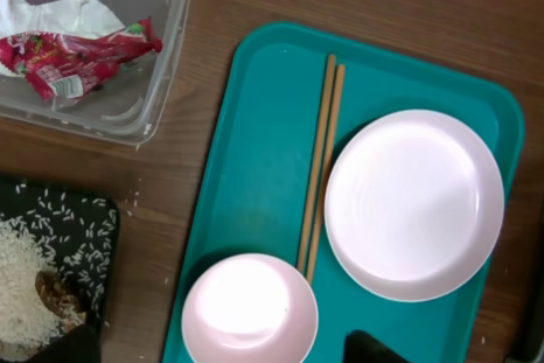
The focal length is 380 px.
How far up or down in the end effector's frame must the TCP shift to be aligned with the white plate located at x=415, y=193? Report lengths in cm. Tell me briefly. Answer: Go 7.9 centimetres down.
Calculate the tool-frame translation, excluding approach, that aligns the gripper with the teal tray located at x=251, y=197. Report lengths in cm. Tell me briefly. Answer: The gripper should go 2.7 centimetres right and 7.8 centimetres down.
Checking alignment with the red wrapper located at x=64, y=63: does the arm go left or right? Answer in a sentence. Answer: For alignment with the red wrapper located at x=64, y=63, the direction of travel is left.
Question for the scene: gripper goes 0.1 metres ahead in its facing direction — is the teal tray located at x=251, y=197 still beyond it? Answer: yep
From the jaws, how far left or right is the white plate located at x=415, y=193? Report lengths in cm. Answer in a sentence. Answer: With respect to the gripper tips, the lateral displacement of the white plate located at x=415, y=193 is 19.4 centimetres right.
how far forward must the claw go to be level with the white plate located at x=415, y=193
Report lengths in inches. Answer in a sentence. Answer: The remaining forward travel before the fingers are even with the white plate located at x=415, y=193 is 11.1 inches.
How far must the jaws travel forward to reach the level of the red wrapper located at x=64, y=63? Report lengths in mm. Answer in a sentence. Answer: Along the tool axis, the red wrapper located at x=64, y=63 sits beyond the tool tip by 244 millimetres.
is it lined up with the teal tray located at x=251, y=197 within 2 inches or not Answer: nope
